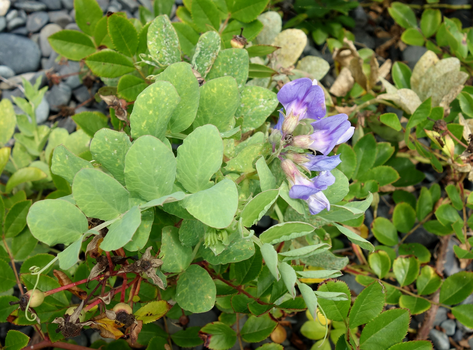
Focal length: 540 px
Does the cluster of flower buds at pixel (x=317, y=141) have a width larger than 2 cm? yes
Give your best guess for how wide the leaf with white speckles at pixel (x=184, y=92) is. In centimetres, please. 1.7 cm
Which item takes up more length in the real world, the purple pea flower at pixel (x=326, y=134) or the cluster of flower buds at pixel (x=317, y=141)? the cluster of flower buds
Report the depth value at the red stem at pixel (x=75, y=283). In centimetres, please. 21.0 cm
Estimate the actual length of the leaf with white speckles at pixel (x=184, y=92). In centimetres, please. 2.6 cm
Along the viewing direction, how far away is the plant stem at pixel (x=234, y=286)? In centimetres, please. 24.7 cm
